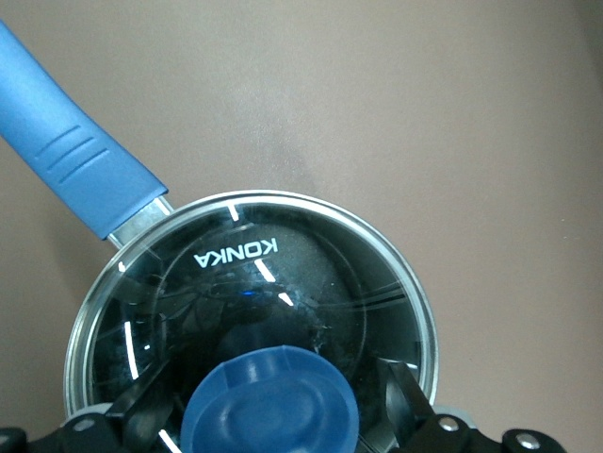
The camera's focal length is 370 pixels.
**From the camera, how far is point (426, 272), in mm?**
271mm from the camera.

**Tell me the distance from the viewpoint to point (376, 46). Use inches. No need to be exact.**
It's about 10in away.

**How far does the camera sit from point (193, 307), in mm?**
It's roughly 171mm from the lens.

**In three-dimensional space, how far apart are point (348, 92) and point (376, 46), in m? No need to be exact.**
~0.04m

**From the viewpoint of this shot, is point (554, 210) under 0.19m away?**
no

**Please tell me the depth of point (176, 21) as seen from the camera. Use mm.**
Close to 242mm.

